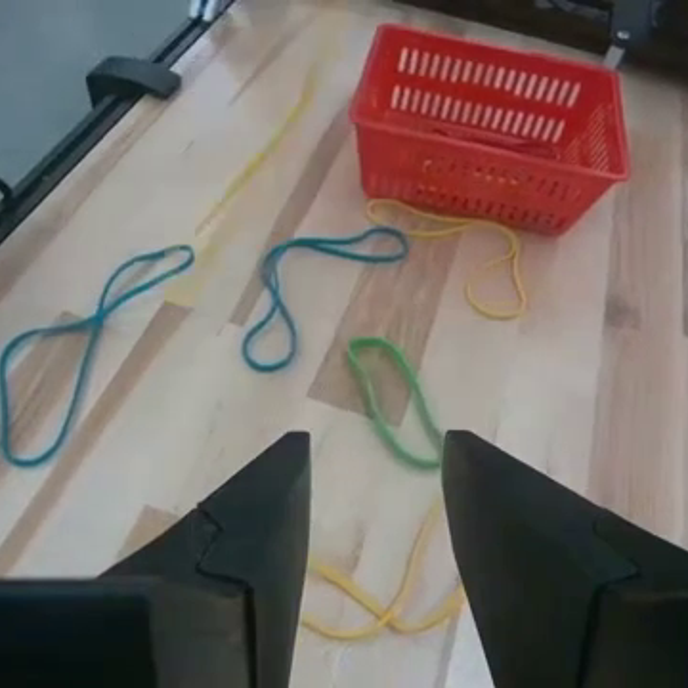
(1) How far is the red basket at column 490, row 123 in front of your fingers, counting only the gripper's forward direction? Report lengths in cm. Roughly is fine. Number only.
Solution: 36
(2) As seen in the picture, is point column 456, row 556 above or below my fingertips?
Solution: below
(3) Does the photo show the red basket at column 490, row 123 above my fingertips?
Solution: yes
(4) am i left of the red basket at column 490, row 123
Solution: yes
